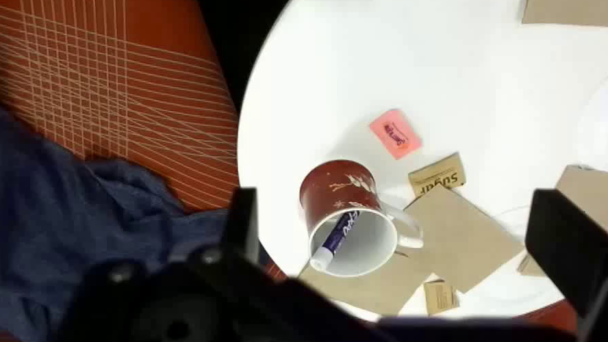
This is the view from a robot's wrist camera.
[request] Checking: how far is the point at column 300, row 286 from my camera right now? Use a full sentence.
[reply] The estimated depth of the point at column 300, row 286 from the camera is 9.9 cm.
[request] Say the depth of the point at column 264, row 221. Use a full sentence.
[reply] The estimated depth of the point at column 264, row 221 from the camera is 60.6 cm.
[request] What depth would a depth sensor at the camera report for the point at column 167, row 311? Use a full sentence.
[reply] The camera's distance to the point at column 167, row 311 comes out to 11.2 cm.
[request] Compare the depth of the point at column 537, row 96 and the point at column 191, row 9. Which is farther? Use a full sentence.
[reply] Measured from the camera, the farther of the point at column 537, row 96 and the point at column 191, row 9 is the point at column 191, row 9.
[request] How far from the camera would you say the point at column 433, row 26 is? Use a full sentence.
[reply] Looking through the camera, the point at column 433, row 26 is about 49.5 cm away.
[request] Tell me how far into the scene the point at column 340, row 167 sits, measured from the camera. Use a full sentence.
[reply] Relative to the camera, the point at column 340, row 167 sits at a depth of 56.4 cm.
